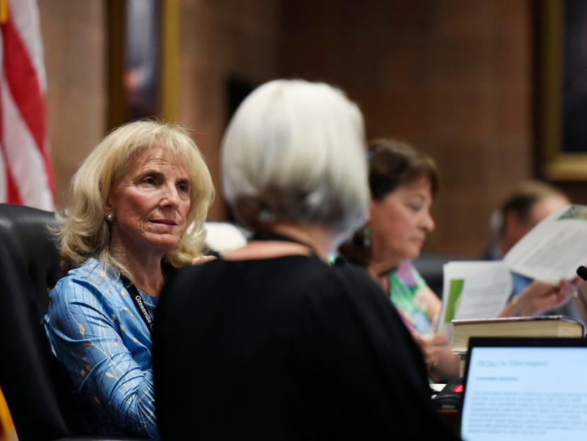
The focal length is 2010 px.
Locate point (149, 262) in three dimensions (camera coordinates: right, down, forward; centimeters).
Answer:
(-37, 11, 519)

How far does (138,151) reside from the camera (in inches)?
202

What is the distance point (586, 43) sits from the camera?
1417 cm

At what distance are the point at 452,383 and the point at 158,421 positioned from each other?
4.32 ft

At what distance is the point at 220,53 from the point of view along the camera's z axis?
13627 millimetres

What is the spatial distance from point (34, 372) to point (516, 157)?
34.3 feet

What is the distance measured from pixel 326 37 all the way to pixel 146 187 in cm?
1050

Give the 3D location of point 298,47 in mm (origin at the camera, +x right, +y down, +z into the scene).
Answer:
(39, -1346, 15639)

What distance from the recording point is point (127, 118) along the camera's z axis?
36.0ft

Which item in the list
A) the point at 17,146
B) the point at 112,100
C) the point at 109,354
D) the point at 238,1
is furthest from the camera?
the point at 238,1

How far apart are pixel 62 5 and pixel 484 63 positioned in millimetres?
5425

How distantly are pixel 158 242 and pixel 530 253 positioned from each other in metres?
1.43

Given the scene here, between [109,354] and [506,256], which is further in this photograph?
[506,256]

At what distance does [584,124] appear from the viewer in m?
14.2

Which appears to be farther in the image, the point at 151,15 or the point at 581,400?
the point at 151,15

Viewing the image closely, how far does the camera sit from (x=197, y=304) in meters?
3.12

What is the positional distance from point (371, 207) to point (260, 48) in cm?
798

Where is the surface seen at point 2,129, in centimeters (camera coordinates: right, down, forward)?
(-110, -34, 760)

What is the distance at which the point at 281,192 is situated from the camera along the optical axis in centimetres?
299

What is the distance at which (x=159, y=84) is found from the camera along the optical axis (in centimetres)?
1176

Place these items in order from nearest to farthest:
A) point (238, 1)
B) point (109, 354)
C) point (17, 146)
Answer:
point (109, 354) < point (17, 146) < point (238, 1)

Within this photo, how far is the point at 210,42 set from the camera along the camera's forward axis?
13.3m
